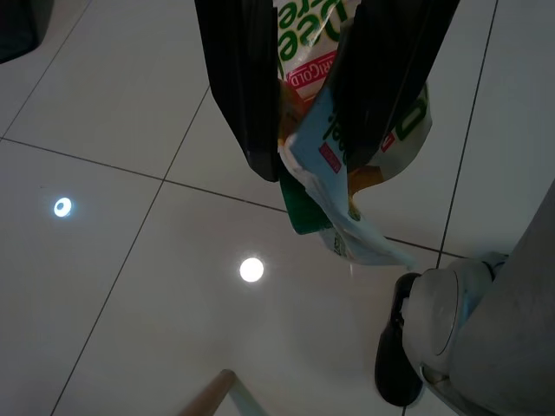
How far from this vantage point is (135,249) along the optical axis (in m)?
0.664

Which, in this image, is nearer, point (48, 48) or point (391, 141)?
point (391, 141)

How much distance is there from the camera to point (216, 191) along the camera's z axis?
2.146 feet

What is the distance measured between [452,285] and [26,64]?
111.2cm

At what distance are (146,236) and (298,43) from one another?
0.625 m

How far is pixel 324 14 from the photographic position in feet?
0.345

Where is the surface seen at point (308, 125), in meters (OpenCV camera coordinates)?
(0.007, -0.020, 0.076)

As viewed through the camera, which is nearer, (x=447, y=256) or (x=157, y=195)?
(x=447, y=256)

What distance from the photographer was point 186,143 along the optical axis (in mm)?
708

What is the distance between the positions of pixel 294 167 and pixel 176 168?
0.657 m

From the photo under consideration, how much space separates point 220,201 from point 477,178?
44.1cm

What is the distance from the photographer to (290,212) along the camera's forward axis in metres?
0.099

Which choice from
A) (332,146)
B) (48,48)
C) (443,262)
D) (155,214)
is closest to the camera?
(332,146)

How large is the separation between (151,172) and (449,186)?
56.4 cm

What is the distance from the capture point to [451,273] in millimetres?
270

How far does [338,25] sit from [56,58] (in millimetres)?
1032

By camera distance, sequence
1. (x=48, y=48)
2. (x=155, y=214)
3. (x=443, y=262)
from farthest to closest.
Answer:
(x=48, y=48), (x=155, y=214), (x=443, y=262)

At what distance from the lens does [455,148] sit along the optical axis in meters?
0.573

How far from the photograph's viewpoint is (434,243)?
1.750 ft

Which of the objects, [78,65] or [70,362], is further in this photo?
[78,65]

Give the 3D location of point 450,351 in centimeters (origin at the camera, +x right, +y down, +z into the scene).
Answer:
(11.4, 9.1, 22.5)

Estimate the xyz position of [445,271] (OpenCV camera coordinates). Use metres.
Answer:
(0.145, 0.050, 0.295)

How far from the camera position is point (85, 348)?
62.3 centimetres
